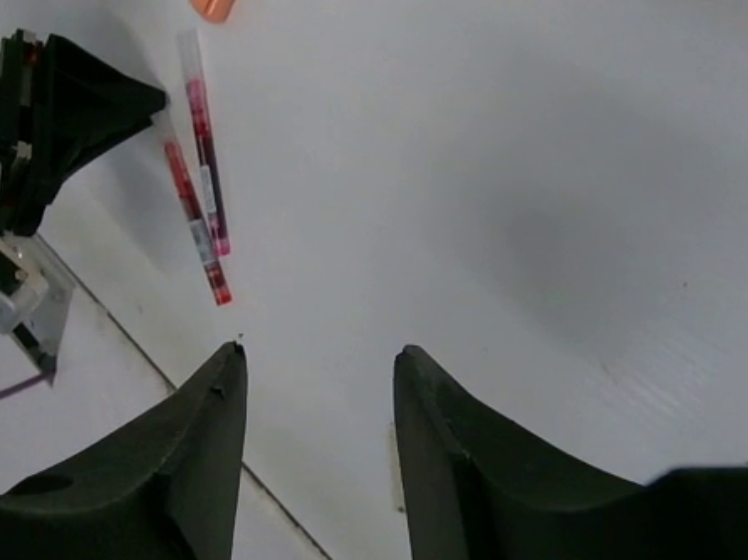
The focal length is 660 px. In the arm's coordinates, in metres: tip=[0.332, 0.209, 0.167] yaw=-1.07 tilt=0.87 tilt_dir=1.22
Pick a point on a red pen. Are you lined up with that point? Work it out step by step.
Red pen: pixel (188, 39)
Spot straight below the gripper: (577, 232)
Error right in the image ≈ -0.243 m
Error up in the image ≈ 0.094 m
Image right, in the arm's axes = (cos(yaw), sin(yaw)) = (cos(-1.07), sin(-1.07)) = (0.480, -0.877)
Image up, in the arm's axes = (-sin(yaw), cos(yaw)) = (0.877, 0.480)
Move = error right × image right + error up × image up = -0.243 × (0.480, -0.877) + 0.094 × (0.877, 0.480) = (-0.034, 0.258) m
New position = tip + move = (0.332, 0.209) + (-0.034, 0.258) = (0.298, 0.467) m
Distance to move = √((-0.034)² + 0.258²) = 0.260 m
Lined up (within 0.02 m)? 0.260 ≥ 0.02, so no
